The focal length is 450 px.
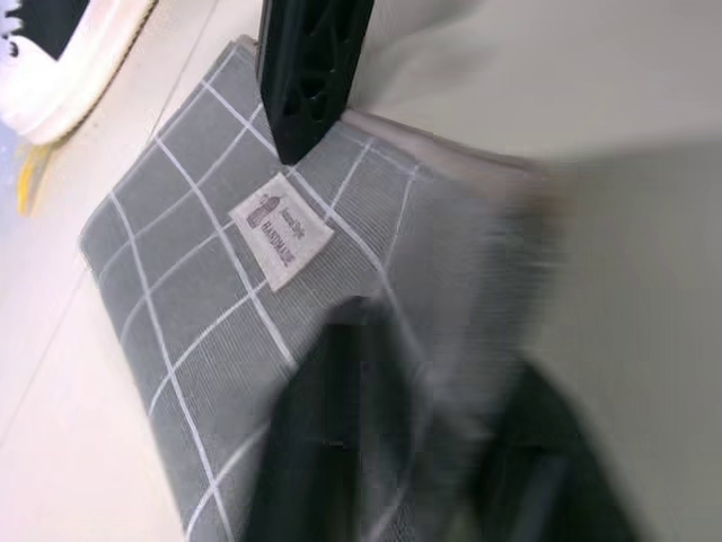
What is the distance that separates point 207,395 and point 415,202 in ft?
0.251

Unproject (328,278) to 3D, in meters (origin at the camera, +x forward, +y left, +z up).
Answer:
(0.112, 0.008, -0.001)

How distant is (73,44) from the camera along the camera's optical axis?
343 millimetres

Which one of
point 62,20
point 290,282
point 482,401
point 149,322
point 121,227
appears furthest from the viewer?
point 62,20

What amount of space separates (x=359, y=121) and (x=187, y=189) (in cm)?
7.6

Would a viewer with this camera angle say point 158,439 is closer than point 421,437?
No

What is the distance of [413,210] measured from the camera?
105mm

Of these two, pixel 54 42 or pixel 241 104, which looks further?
pixel 54 42

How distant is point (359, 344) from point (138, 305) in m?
0.116

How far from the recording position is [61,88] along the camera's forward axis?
1.155ft

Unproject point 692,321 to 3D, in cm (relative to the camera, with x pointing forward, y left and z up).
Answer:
(7.2, -5.4, -0.7)

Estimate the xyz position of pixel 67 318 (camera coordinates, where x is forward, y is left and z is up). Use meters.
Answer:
(0.247, 0.164, -0.024)

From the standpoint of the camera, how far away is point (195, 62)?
0.263 meters

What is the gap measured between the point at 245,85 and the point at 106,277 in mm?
94

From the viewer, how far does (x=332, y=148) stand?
0.134 metres

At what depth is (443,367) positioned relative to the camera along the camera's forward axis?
76 millimetres

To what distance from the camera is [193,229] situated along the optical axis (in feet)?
0.512

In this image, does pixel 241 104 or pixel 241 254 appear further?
pixel 241 104

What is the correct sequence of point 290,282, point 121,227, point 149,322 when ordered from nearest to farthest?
point 290,282 → point 149,322 → point 121,227

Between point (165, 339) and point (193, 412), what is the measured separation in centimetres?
3.0

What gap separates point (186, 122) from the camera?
19.2 cm

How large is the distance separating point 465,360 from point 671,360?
1.34 inches

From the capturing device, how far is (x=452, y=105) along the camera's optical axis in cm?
11.3
